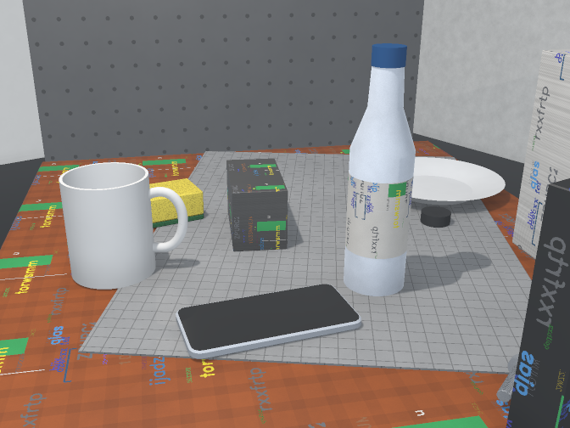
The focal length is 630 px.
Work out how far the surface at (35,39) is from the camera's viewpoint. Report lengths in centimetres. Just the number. 101.9
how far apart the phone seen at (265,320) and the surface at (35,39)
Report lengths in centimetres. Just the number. 71.8
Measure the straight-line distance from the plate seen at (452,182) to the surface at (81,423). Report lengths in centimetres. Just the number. 63.3
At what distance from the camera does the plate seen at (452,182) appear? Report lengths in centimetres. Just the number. 90.6
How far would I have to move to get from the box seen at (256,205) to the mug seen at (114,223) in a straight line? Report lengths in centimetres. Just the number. 15.8
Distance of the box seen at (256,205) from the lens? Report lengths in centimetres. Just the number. 67.8
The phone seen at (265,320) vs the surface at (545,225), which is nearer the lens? surface at (545,225)
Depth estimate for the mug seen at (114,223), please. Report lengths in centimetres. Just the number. 59.2
